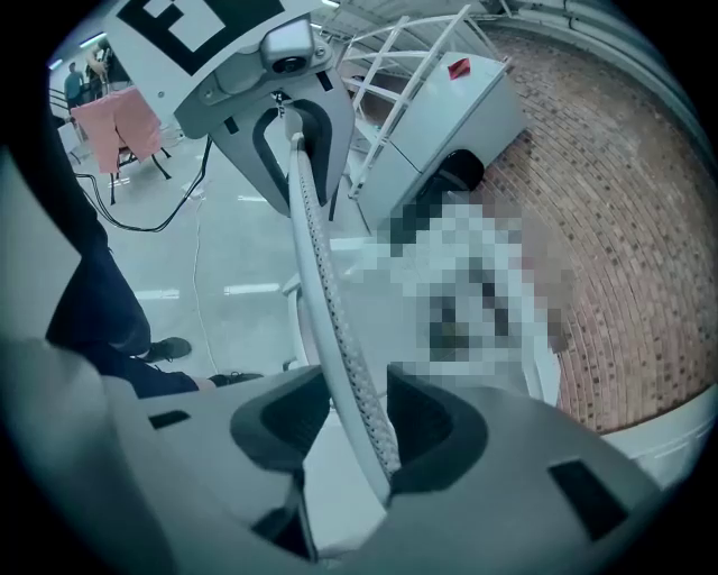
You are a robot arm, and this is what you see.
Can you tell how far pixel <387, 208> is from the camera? 46.9 in.
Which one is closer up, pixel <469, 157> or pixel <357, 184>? That would be pixel <469, 157>.
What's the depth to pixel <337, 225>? It's about 51.7 in away.
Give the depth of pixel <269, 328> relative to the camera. Roughly 30.4 in.
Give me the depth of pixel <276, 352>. Maybe 29.0 in.
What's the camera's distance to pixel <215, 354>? Estimated at 24.0 in.
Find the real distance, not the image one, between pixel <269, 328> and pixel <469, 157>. About 60.0 in apart.
